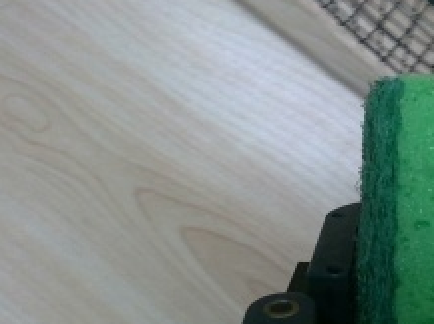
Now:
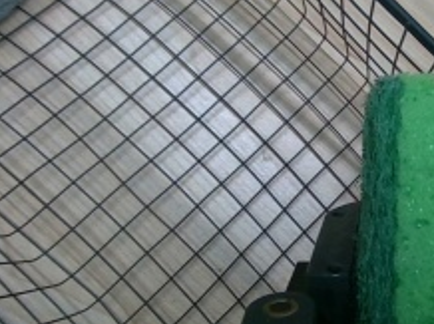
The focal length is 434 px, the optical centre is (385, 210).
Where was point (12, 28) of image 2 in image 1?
out of view
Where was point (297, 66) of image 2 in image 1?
out of view
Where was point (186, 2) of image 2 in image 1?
out of view
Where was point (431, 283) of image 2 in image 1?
moved
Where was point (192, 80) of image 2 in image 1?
out of view
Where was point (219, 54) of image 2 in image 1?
out of view
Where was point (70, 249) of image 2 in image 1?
out of view
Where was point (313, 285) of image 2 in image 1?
on the gripper
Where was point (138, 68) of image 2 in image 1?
out of view
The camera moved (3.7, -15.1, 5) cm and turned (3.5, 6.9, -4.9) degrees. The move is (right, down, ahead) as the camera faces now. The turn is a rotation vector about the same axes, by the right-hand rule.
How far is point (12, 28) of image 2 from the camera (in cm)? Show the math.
Same point in image 1: out of view, so can't triangulate
Depth by eye ~ 17.4 cm
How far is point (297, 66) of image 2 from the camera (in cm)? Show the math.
Same point in image 1: out of view, so can't triangulate
Depth by eye ~ 19.0 cm
